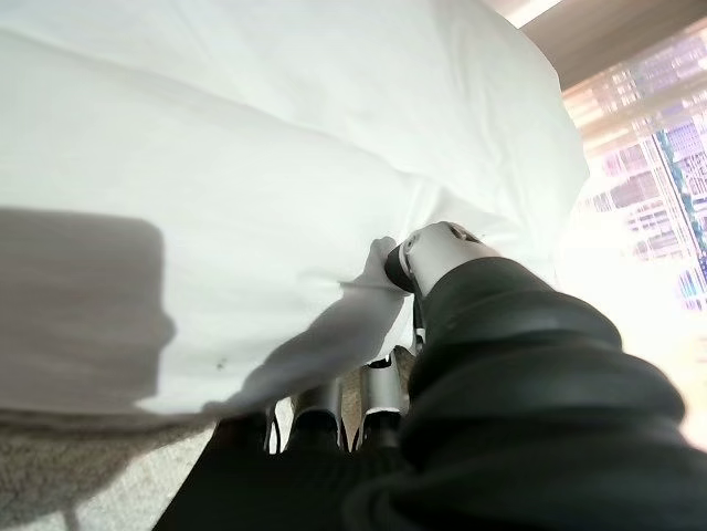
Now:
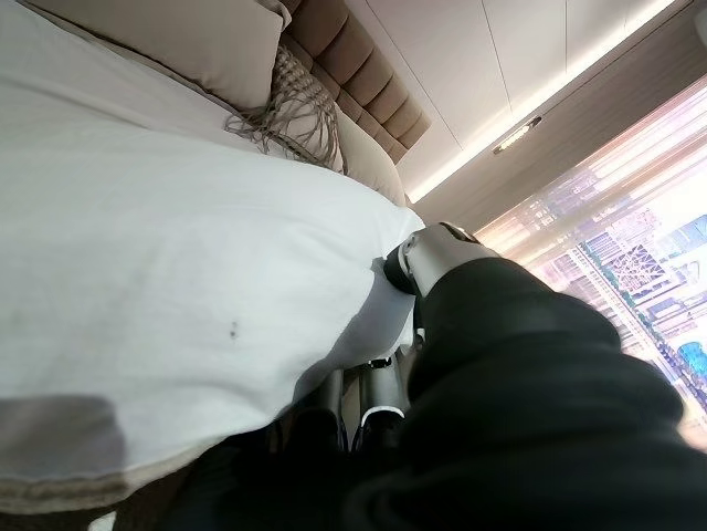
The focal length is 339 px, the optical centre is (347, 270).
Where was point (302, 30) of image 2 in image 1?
out of view
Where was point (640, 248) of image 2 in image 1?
out of view
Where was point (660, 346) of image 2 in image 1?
[701, 258]
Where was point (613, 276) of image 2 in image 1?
[681, 175]
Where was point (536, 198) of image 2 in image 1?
[624, 68]
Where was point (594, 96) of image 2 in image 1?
out of view
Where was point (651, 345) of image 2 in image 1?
[692, 255]
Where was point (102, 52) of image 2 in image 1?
out of view
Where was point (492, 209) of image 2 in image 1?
[566, 77]
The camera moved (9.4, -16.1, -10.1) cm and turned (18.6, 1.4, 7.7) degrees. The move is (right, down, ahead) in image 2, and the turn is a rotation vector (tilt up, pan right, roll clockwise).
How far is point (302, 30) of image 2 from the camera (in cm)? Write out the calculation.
Match in image 1: out of view, so can't triangulate
Depth ≈ 125.9 cm
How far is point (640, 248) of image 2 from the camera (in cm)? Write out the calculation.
Match in image 1: out of view, so can't triangulate
Depth ≈ 204.3 cm
